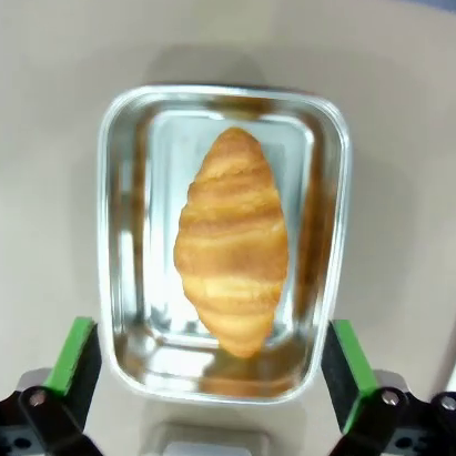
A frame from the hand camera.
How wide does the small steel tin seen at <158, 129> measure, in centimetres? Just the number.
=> 13.3
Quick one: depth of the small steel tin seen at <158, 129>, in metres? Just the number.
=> 0.248
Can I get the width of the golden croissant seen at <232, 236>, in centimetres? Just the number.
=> 6.3
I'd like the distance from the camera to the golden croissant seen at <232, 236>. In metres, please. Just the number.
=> 0.216
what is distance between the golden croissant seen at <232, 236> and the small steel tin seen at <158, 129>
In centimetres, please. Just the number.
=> 8.5
